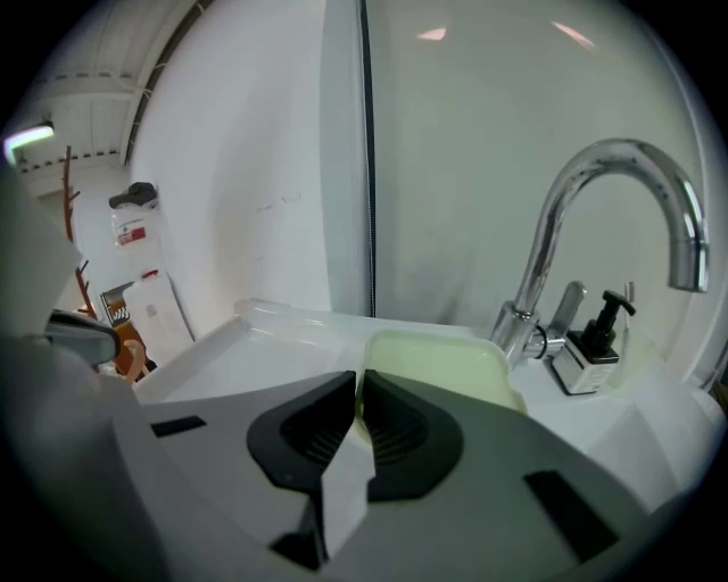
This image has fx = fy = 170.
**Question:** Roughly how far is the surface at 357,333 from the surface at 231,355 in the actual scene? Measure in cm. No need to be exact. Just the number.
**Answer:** 24

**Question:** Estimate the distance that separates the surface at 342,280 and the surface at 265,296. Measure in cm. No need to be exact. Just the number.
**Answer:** 19

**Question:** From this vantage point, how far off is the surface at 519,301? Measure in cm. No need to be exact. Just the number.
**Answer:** 15

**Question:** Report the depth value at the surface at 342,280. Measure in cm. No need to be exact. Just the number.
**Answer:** 31

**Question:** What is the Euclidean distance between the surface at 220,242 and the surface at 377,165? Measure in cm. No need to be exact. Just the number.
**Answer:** 42

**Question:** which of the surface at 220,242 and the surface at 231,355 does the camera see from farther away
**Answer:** surface at 220,242

